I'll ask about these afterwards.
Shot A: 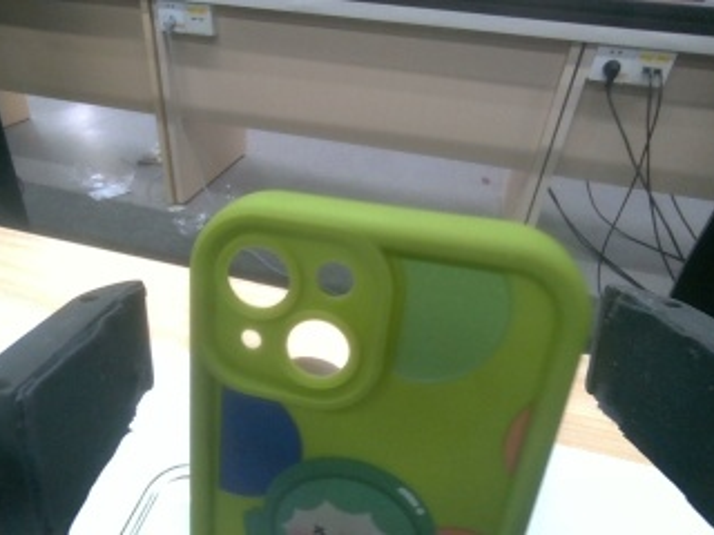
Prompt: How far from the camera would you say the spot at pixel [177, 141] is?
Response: roughly 155 cm

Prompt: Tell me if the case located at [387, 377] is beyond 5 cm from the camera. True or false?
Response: true

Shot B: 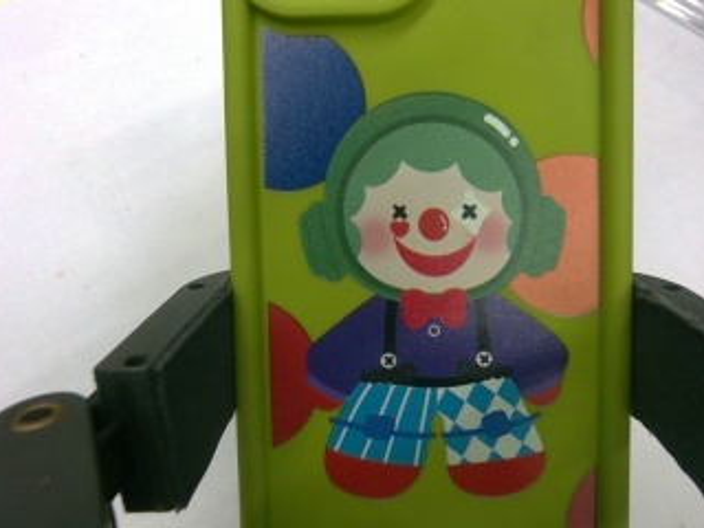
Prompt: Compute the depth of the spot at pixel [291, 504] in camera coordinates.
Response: roughly 9 cm

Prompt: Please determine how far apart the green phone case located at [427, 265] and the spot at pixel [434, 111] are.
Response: roughly 3 cm

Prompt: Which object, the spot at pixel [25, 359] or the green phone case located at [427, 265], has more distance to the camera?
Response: the spot at pixel [25, 359]

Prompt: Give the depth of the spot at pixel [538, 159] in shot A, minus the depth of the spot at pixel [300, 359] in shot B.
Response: 130 cm

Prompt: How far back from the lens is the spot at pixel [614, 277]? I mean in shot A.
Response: roughly 160 cm

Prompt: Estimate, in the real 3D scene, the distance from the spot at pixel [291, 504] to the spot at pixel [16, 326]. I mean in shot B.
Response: roughly 14 cm

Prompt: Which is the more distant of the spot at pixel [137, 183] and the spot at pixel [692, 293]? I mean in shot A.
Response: the spot at pixel [137, 183]

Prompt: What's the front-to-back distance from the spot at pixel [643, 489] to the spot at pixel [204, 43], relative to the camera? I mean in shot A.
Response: roughly 113 cm

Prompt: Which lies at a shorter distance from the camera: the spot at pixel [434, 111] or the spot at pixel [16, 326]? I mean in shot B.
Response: the spot at pixel [434, 111]

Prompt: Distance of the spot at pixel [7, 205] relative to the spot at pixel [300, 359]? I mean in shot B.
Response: roughly 18 cm

